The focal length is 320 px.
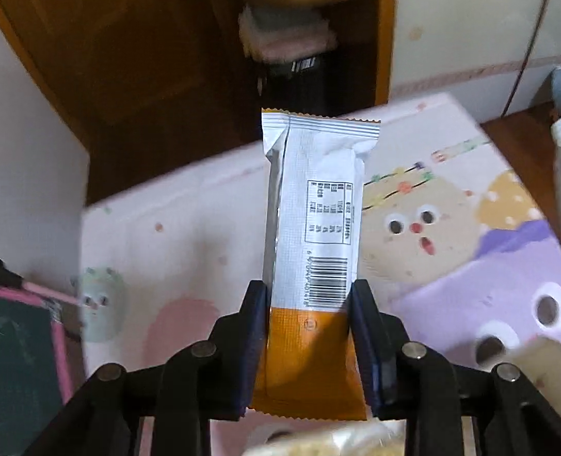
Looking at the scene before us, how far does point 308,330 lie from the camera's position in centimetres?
11.1

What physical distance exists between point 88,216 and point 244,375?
49.4 centimetres

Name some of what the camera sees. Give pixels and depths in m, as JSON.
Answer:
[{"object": "cartoon-printed mat", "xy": [485, 289], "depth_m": 0.310}]

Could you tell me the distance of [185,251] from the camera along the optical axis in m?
0.399

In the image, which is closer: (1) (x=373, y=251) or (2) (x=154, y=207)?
(1) (x=373, y=251)

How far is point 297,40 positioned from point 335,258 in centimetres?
101.0

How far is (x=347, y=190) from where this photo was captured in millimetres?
115

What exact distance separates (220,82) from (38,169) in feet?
2.998

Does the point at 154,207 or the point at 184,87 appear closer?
the point at 154,207

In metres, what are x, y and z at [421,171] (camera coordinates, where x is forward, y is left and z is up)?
(0.395, -0.191, 0.075)

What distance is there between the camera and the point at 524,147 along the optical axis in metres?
1.129

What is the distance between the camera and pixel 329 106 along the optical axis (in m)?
1.176

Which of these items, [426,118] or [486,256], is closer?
[486,256]

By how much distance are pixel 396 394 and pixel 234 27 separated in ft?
4.556

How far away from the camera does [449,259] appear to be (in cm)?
33.5

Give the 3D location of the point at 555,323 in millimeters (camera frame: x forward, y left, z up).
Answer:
(267, -331, -124)

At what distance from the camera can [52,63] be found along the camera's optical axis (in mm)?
959

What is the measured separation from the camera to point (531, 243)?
12.55 inches
